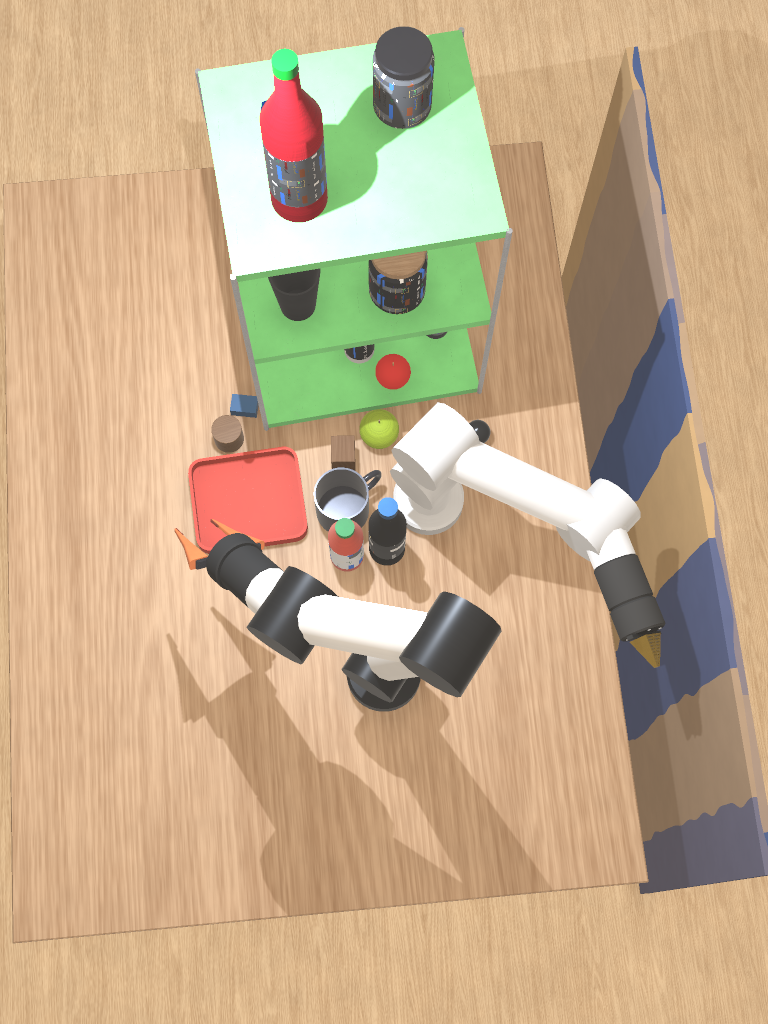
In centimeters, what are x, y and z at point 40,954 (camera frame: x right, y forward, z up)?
(-68.7, 274.4, -88.5)

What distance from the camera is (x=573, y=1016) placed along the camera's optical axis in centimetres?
271.4

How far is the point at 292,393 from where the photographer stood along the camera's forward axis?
2.34 meters

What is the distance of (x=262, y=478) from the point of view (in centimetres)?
231.0

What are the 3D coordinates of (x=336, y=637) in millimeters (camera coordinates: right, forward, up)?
(-61, 1776, -162)

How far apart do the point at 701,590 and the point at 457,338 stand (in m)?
0.62

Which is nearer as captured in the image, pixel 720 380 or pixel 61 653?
pixel 61 653

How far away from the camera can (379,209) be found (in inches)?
72.01

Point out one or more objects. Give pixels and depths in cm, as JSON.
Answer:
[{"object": "bottle", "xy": [387, 533], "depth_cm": 211.7}]

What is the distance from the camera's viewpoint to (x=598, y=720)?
2196 mm

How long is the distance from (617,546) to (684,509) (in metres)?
0.15

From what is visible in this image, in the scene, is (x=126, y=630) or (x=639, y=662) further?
(x=639, y=662)

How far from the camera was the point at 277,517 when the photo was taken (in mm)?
2290

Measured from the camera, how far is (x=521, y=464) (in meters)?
2.06

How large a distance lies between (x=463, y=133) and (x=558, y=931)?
164.6 cm

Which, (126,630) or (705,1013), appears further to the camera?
(705,1013)

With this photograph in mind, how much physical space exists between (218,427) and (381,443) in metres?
0.27

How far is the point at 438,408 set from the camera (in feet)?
6.63
